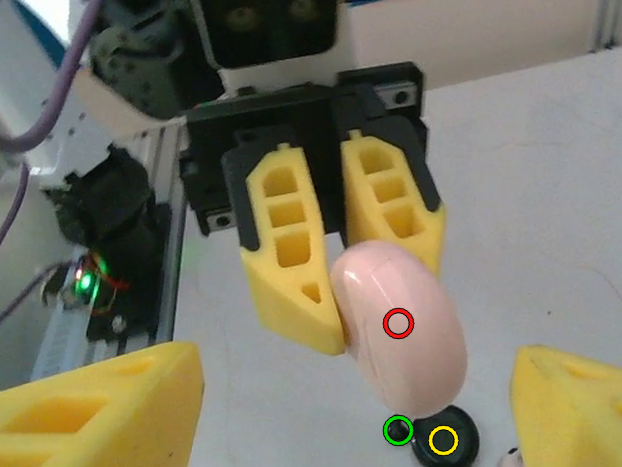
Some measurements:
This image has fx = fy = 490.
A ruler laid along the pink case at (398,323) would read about 0.047 metres.
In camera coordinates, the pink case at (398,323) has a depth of 0.118 metres.
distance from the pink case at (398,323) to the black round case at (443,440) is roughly 0.275 metres
